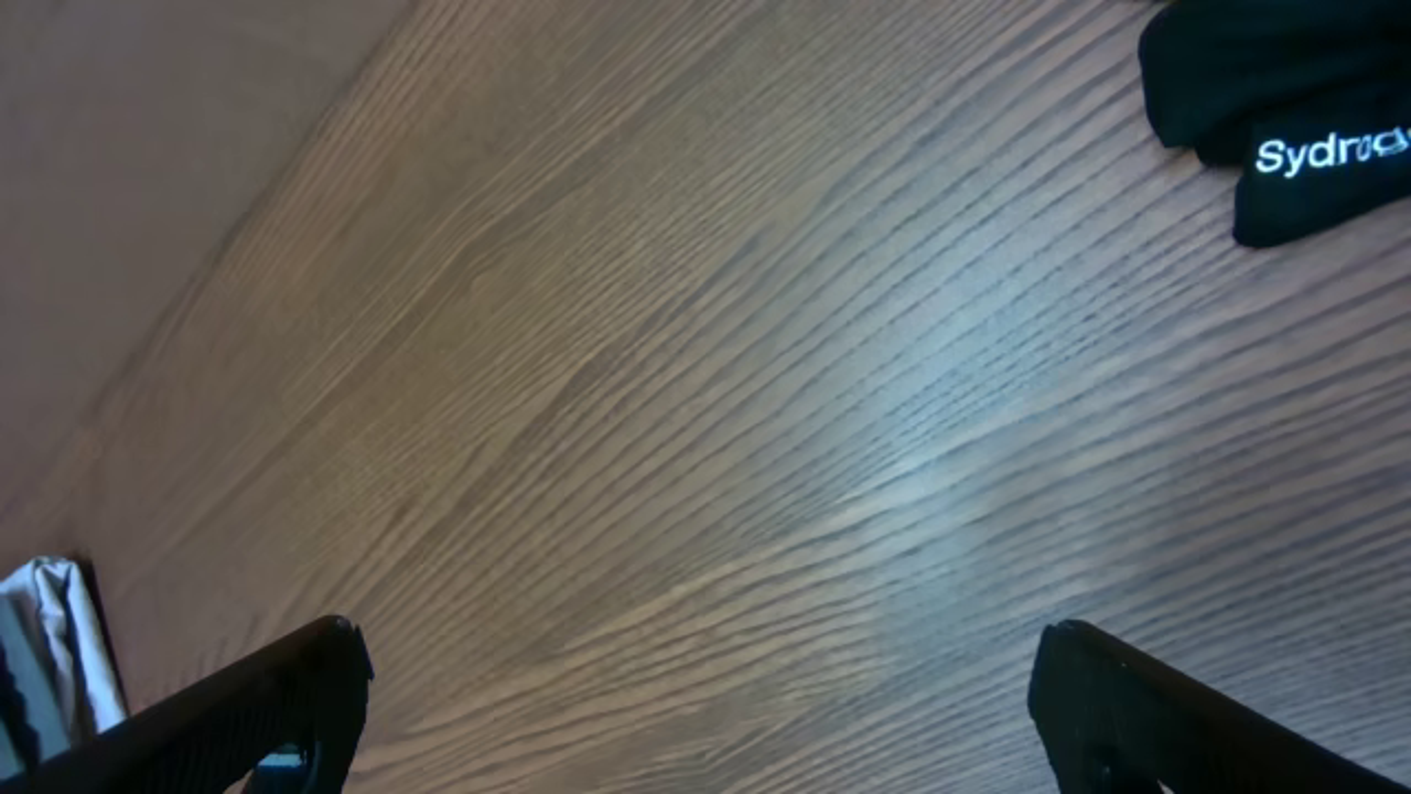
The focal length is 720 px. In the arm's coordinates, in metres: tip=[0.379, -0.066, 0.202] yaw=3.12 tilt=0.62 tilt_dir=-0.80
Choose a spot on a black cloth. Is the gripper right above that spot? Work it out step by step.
Black cloth: pixel (1275, 76)
Going straight down, the gripper lands at: (944, 480)
Gap right in the image: about 0.096 m
Gap up in the image: about 0.127 m
Image right, in the arm's axes = (cos(yaw), sin(yaw)) = (cos(3.12), sin(3.12)) = (-1.000, 0.022)
Image up, in the arm's axes = (-sin(yaw), cos(yaw)) = (-0.022, -1.000)
Move = gap right * image right + gap up * image up = 0.096 * (-1.000, 0.022) + 0.127 * (-0.022, -1.000) = (-0.099, -0.125) m
Goal = tip + move = (0.379, -0.066) + (-0.099, -0.125) = (0.280, -0.191) m
Distance to move = sqrt((-0.099)^2 + (-0.125)^2) = 0.159 m
Lined up (within 0.02 m)? 0.159 >= 0.02, so no
